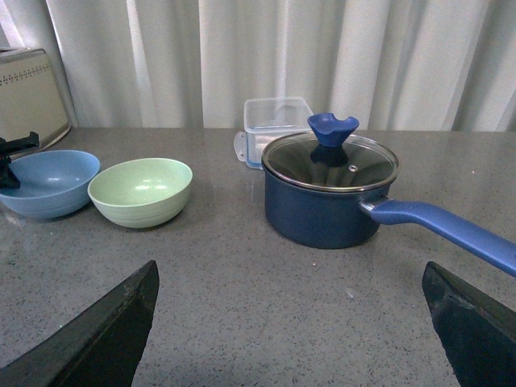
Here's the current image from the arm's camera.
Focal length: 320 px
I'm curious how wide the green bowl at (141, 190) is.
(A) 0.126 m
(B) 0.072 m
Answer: A
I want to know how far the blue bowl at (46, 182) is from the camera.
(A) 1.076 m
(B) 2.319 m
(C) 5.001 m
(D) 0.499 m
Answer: D
